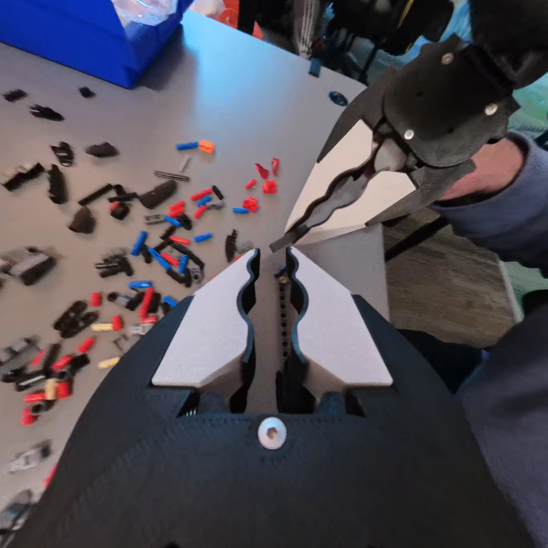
Which object has the greater depth, the blue bin at pixel (89, 38) or the point at (30, 303)?

The blue bin at pixel (89, 38)

Which object has the greater depth, the point at (167, 118) or the point at (104, 290)?

The point at (167, 118)

Which object has the greater depth, the point at (277, 42) or the point at (353, 284)?

The point at (277, 42)

